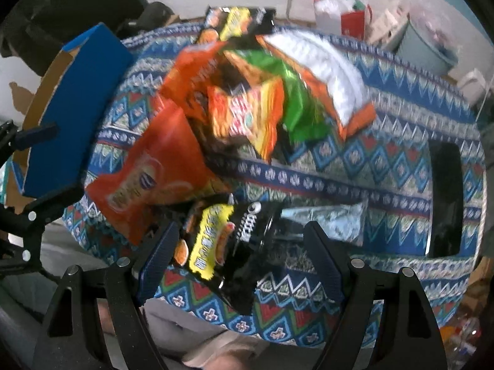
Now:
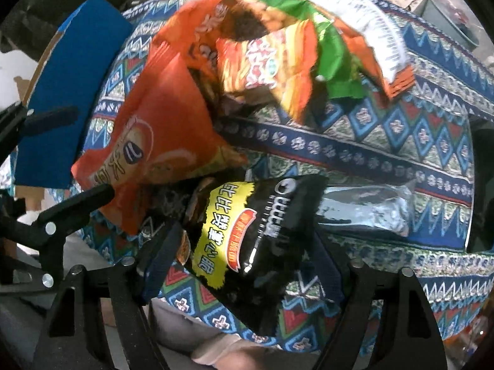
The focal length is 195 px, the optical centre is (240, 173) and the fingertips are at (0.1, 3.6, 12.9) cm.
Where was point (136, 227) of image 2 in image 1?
[140, 238]
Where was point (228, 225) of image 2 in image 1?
[216, 234]
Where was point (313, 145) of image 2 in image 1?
[282, 175]
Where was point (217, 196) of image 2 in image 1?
[208, 214]
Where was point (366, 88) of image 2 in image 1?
[329, 126]
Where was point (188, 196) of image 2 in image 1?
[183, 214]
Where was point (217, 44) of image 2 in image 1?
[208, 91]
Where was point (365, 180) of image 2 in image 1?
[325, 201]
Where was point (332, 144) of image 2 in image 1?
[297, 174]
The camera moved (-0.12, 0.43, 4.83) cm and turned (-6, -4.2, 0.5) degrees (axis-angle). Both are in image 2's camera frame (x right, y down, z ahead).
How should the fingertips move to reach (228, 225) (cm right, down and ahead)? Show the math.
Match in image 1: (216, 234)
Lens distortion: too large to triangulate
Estimated depth ≈ 10.1 cm
Right of the camera = (x - centre x) * depth / focal length = (228 - 240) * 10.1 / 195 = -0.6 cm
Down from the camera = (y - centre y) * depth / focal length = (225 - 173) * 10.1 / 195 = 2.7 cm
Offset = (right, down, depth) - fingertips = (-0.6, 2.7, 10.1) - (0.1, 3.6, 12.9) = (-0.7, -0.9, -2.8) cm
If I closed now, would that point be between the fingertips? maybe
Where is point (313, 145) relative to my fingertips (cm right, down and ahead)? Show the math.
Match in image 1: (282, 175)
Lens distortion: too large to triangulate
Estimated depth ≈ 15.4 cm
Right of the camera ≈ 6.1 cm
Down from the camera ≈ -2.3 cm
Offset = (right, down, depth) - fingertips = (6.1, -2.3, 15.4) - (0.1, 3.6, 12.9) = (6.0, -5.9, 2.5) cm
If I closed now, would that point be between the fingertips? no
